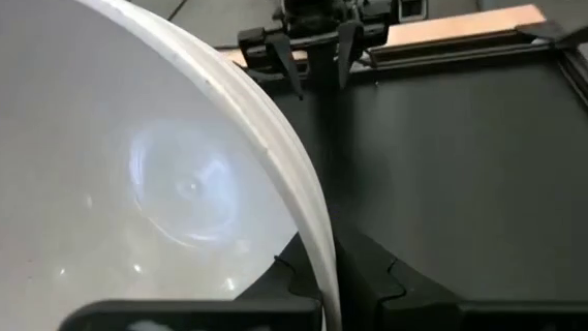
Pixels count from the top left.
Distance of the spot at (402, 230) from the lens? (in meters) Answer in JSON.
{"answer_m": 0.378}
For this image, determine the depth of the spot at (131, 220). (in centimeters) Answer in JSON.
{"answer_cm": 15.0}
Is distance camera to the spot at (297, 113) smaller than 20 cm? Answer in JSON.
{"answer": false}
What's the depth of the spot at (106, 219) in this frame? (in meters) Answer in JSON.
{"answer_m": 0.149}
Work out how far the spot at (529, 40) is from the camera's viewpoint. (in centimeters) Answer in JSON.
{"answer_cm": 55.9}
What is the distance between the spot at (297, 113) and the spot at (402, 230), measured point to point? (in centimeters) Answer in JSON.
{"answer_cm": 27.8}
